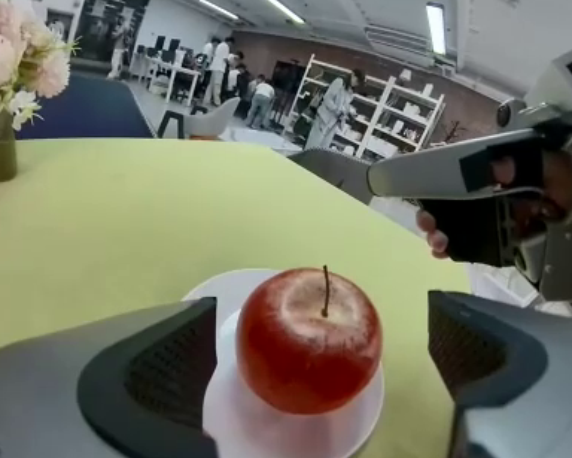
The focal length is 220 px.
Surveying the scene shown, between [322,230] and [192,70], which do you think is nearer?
[322,230]

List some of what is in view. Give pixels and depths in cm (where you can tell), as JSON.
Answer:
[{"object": "plate", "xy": [291, 449]}, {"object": "apple", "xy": [310, 339], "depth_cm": 9.2}]

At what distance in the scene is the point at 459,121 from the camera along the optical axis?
9.931 ft

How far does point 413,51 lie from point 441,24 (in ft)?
4.924

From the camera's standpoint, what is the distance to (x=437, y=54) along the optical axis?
8.484 ft

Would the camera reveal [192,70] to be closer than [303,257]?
No

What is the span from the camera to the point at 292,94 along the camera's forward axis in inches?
175.10

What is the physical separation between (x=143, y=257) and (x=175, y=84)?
5.728m

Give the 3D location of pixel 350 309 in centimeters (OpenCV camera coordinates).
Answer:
(3.1, 4.1, 10.9)

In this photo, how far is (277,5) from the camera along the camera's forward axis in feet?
9.639

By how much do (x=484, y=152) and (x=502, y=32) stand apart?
3.615 m

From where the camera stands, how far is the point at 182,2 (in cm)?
382.8

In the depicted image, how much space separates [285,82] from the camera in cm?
448.4

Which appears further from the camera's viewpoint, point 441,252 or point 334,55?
point 334,55

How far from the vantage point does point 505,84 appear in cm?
231.5

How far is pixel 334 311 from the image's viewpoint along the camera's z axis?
107 millimetres

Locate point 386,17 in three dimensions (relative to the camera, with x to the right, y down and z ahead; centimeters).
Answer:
(157.0, -350.2, 248.6)

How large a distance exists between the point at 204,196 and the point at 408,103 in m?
4.443
